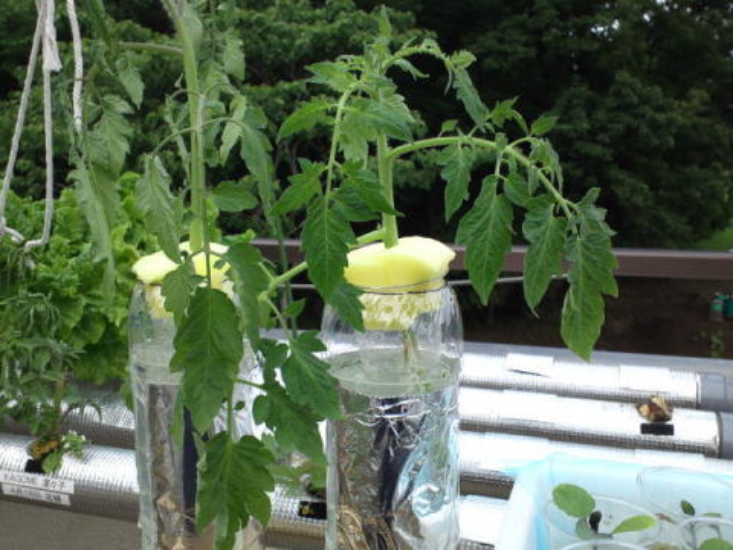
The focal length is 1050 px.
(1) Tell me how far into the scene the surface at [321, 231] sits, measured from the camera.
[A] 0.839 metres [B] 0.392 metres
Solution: A
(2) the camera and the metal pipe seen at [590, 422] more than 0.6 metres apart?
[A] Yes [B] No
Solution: A
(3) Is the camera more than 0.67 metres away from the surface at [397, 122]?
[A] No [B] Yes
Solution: B
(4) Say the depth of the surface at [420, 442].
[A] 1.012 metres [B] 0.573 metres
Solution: A
